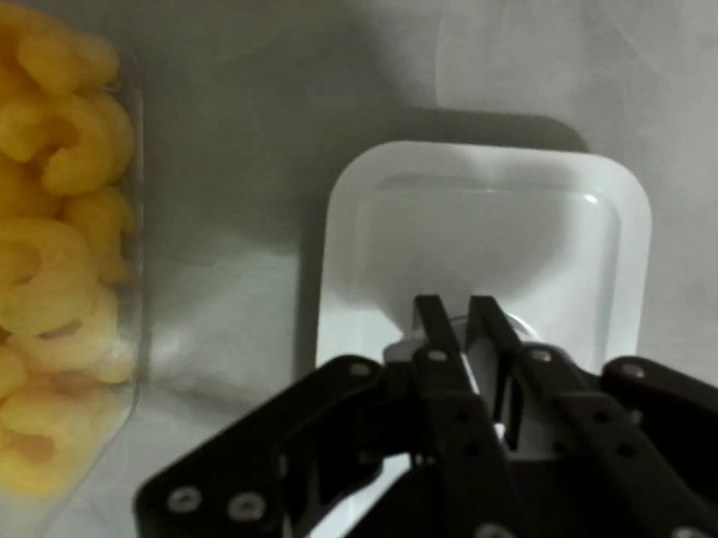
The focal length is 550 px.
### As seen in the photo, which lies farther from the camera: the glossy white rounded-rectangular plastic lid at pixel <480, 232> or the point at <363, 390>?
The glossy white rounded-rectangular plastic lid at pixel <480, 232>.

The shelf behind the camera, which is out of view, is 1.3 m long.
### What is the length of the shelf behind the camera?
The shelf behind the camera is 1.3 m long.

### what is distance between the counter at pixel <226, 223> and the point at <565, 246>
12.9 cm.

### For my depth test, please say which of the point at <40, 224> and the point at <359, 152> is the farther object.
The point at <359, 152>.

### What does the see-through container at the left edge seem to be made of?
Clear plastic

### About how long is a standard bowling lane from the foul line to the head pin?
A standard bowling lane is about 18.3 metres (60 feet) from the foul line to the head pin.

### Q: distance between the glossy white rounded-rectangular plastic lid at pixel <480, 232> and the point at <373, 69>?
7.1 cm.

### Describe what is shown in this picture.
A black robotic gripper reaches over a glossy white rounded-rectangular object on a grey surface, with a clear container of yellow, curled snack-like pieces at the left.

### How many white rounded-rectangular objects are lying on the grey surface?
One

